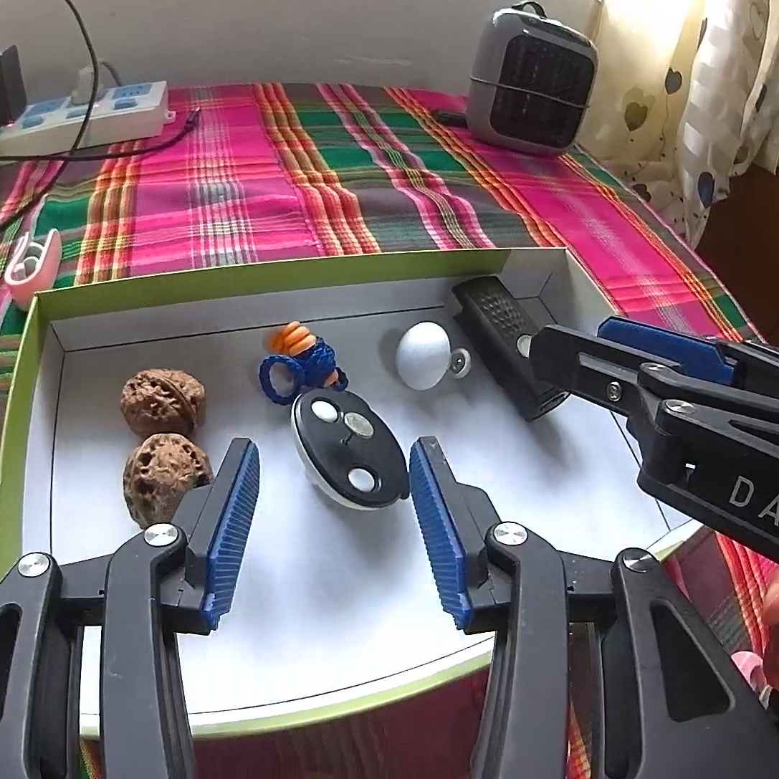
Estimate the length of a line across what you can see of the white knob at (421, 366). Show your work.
Physical size ≈ 2.5 cm
Endpoints: (406, 384), (449, 338)
Apparent size = √((449 − 406)² + (384 − 338)²) = 63 px
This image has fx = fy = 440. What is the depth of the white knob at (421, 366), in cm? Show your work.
Depth = focal length × physical size / apparent size = 440 × 2.5 / 63 = 17.5 cm
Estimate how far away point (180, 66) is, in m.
0.420
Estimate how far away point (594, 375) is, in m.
0.107
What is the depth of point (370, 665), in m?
0.107
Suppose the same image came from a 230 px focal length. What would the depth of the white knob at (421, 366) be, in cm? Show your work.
Depth = focal length × physical size / apparent size = 230 × 2.5 / 63 = 9.1 cm
